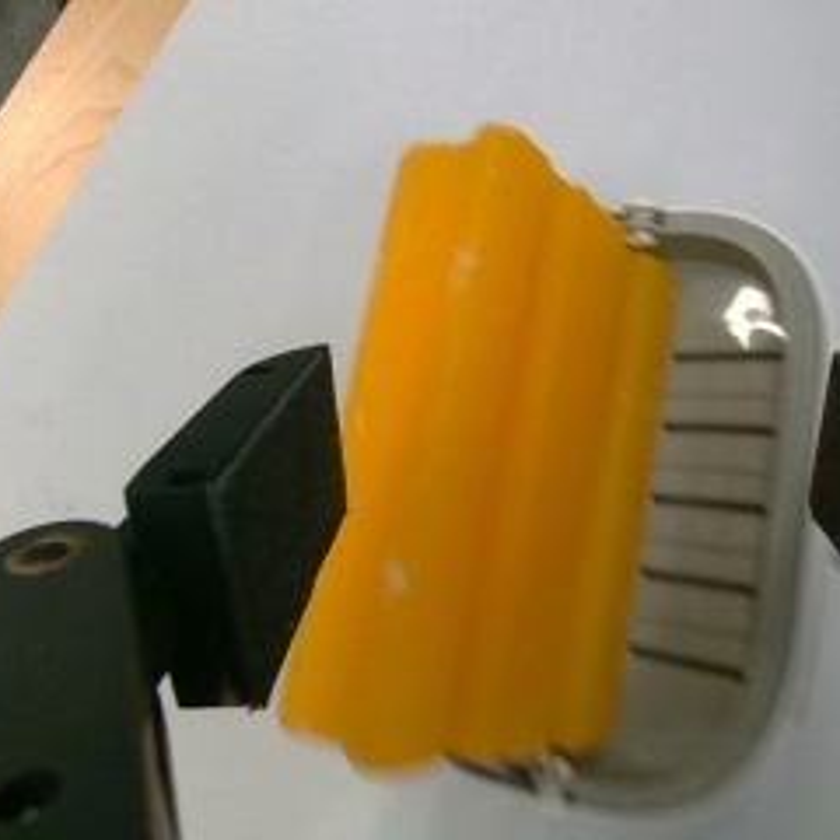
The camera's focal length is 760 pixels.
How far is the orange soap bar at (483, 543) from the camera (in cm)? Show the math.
Actual span ≈ 11.7 cm
Edges: (436, 757), (565, 183)
Span in the image = sqrt((565 - 436)^2 + (757 - 183)^2) = 588 px
Distance from the camera = focal length * actual span / span in the image = 760 * 11.7 / 588 = 15.1 cm
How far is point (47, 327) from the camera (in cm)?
23.5
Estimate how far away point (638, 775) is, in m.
0.151
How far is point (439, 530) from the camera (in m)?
0.140
